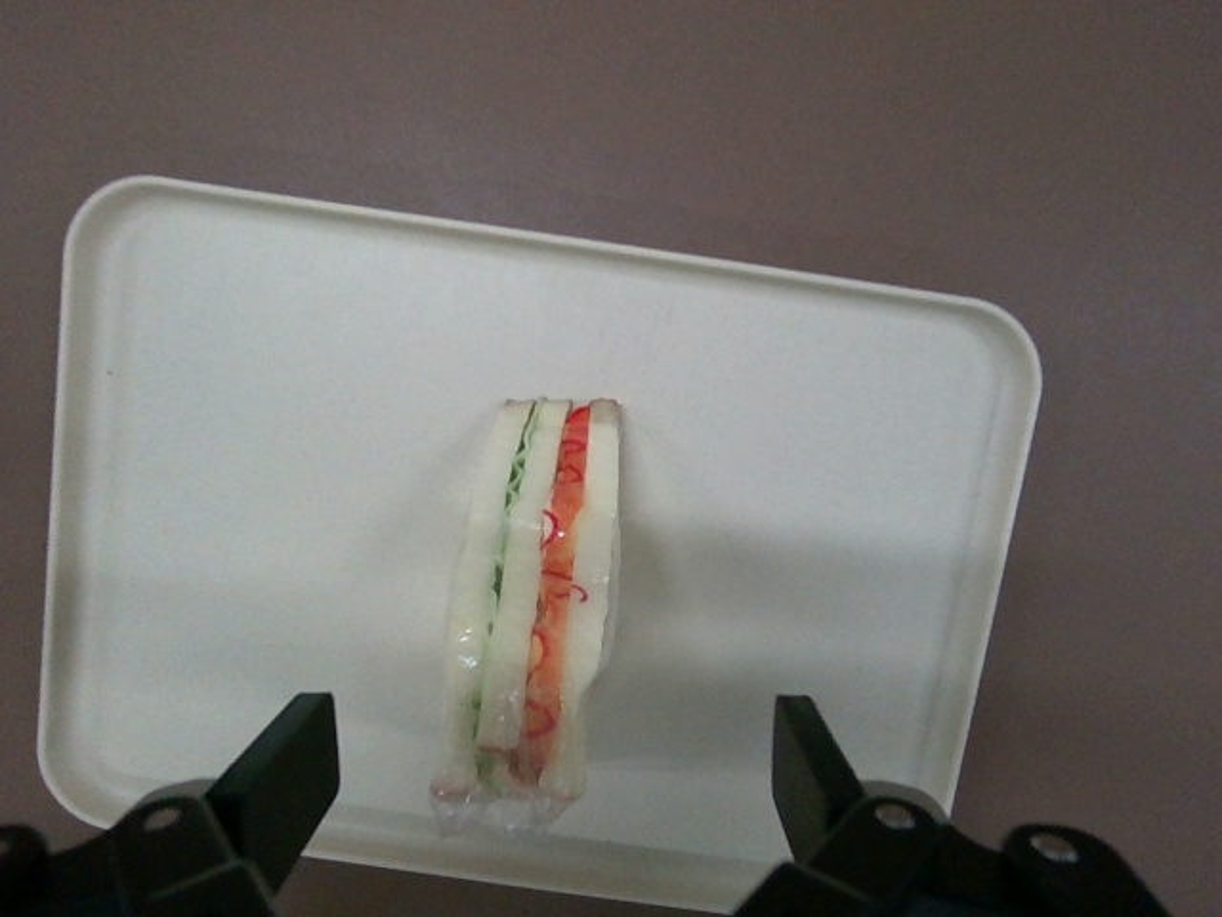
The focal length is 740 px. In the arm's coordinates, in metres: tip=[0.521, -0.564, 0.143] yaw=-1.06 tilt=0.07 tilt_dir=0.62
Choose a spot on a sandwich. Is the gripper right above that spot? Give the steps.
Sandwich: pixel (537, 595)
Spot straight below the gripper: (578, 615)
Offset right in the picture ≈ -0.014 m
Offset up in the picture ≈ 0.006 m
Picture right, in the arm's axes = (cos(yaw), sin(yaw)) = (cos(-1.06), sin(-1.06)) = (0.489, -0.872)
Picture up, in the arm's axes = (-sin(yaw), cos(yaw)) = (0.872, 0.489)
Move = offset right × picture right + offset up × picture up = -0.014 × (0.489, -0.872) + 0.006 × (0.872, 0.489) = (-0.002, 0.015) m
Goal = tip + move = (0.521, -0.564) + (-0.002, 0.015) = (0.519, -0.549) m
Distance to move = √((-0.002)² + 0.015²) = 0.015 m
Lined up (within 0.02 m)? 0.015 < 0.02, so yes
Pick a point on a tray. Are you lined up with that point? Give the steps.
Tray: pixel (251, 423)
Spot straight below the gripper: (578, 615)
Offset right in the picture ≈ -0.133 m
Offset up in the picture ≈ 0.059 m
Picture right, in the arm's axes = (cos(yaw), sin(yaw)) = (cos(-1.06), sin(-1.06)) = (0.489, -0.872)
Picture up, in the arm's axes = (-sin(yaw), cos(yaw)) = (0.872, 0.489)
Move = offset right × picture right + offset up × picture up = -0.133 × (0.489, -0.872) + 0.059 × (0.872, 0.489) = (-0.014, 0.145) m
Goal = tip + move = (0.521, -0.564) + (-0.014, 0.145) = (0.507, -0.419) m
Distance to move = √((-0.014)² + 0.145²) = 0.146 m
Lined up (within 0.02 m)? 0.146 ≥ 0.02, so no
